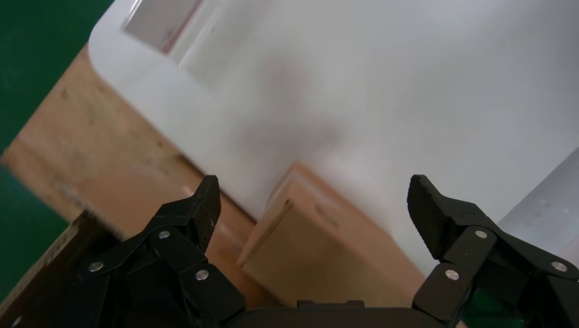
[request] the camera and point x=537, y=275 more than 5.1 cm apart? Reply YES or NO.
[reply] YES
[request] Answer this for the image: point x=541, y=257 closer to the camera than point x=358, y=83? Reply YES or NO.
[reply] YES
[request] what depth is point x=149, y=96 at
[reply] Around 37.1 cm
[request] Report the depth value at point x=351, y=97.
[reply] Around 37.4 cm
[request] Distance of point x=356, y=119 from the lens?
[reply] Around 37.9 cm
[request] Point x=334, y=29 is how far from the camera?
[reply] Around 36.1 cm
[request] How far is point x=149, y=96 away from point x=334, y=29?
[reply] Around 24.5 cm
